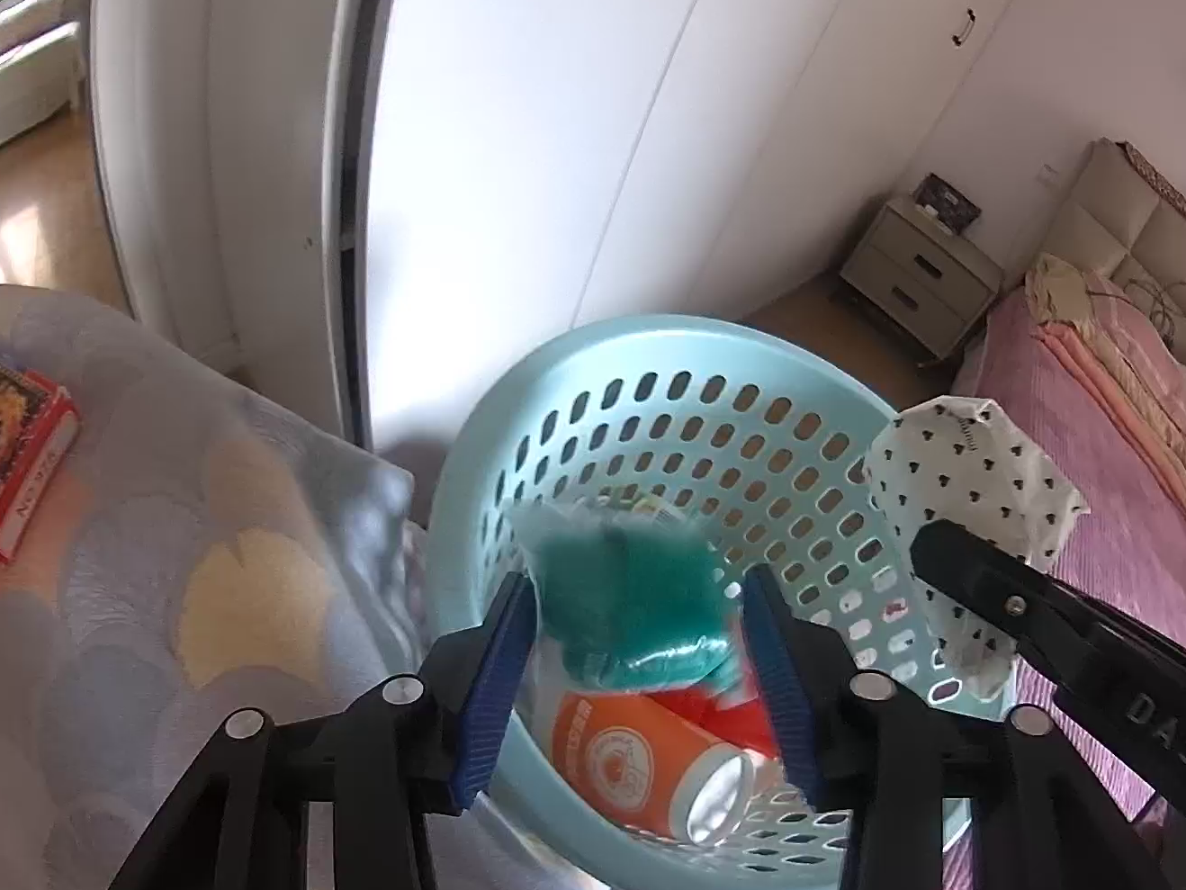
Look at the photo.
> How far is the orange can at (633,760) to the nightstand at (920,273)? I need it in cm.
About 182.6cm
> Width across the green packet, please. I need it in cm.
About 4.2cm
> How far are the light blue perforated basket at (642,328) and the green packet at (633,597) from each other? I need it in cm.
About 16.1cm
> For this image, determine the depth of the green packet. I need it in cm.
About 11.5cm
